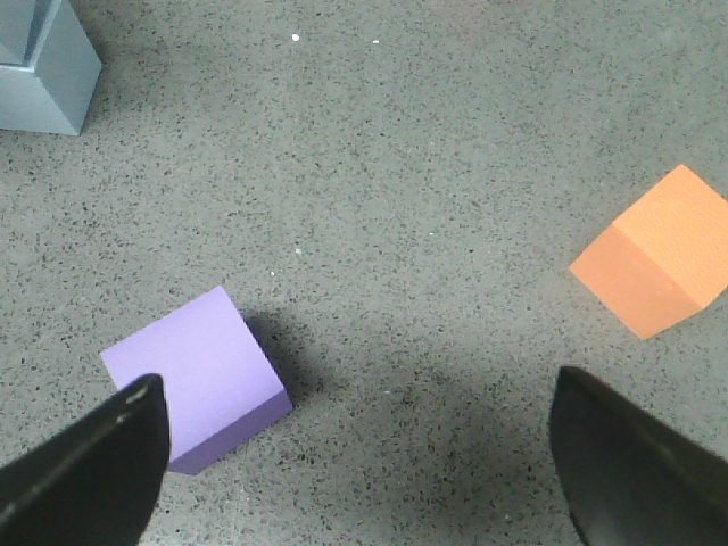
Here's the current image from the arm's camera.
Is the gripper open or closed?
The gripper is open, with its two fingers spread apart.
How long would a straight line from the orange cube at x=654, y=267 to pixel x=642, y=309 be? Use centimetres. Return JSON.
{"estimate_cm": 3.6}
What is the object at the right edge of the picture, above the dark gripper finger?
It is an orange cube-shaped block.
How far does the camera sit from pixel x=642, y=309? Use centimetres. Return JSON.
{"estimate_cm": 31.3}
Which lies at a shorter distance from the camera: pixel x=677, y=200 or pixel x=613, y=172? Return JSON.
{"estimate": "pixel x=677, y=200"}
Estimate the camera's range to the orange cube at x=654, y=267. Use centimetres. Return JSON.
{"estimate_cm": 28.7}
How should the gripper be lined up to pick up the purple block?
Turn the gripper to match the block's angle so the fingers close squarely on two opposite flat sides.
